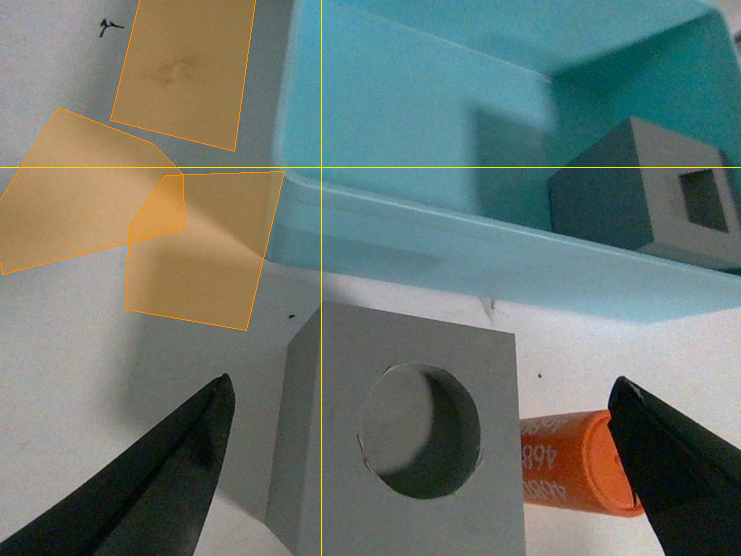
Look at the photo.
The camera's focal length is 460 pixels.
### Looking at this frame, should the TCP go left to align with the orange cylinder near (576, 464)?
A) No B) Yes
A

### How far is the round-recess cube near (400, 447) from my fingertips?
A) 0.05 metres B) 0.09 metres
B

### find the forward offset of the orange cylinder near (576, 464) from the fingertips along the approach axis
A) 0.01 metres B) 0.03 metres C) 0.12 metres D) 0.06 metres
D

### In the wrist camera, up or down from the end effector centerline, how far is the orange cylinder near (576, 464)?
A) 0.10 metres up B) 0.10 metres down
B

